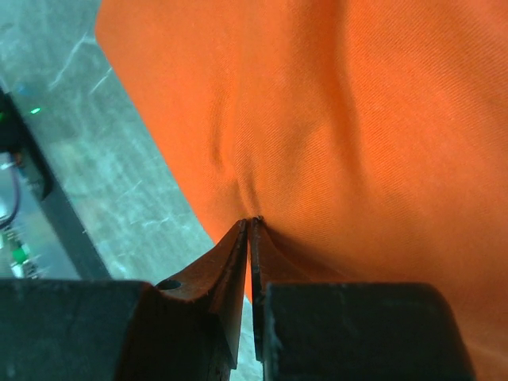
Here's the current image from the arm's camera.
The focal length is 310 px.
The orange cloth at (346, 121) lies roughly 2.8 in from the fingertips.
